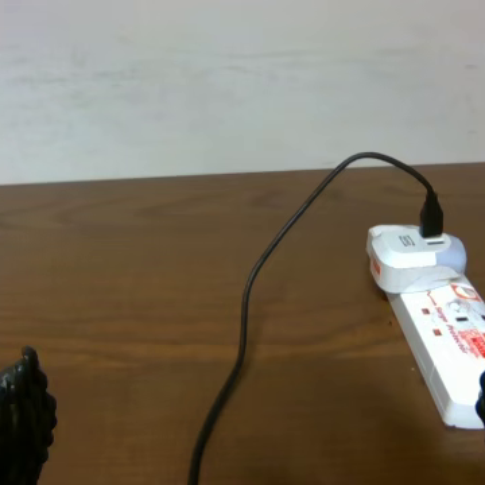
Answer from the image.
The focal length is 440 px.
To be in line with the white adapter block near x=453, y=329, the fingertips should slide 13 cm to the right.
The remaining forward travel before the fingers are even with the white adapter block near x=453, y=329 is 17 cm.
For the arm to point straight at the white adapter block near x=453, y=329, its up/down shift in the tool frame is 11 cm down.
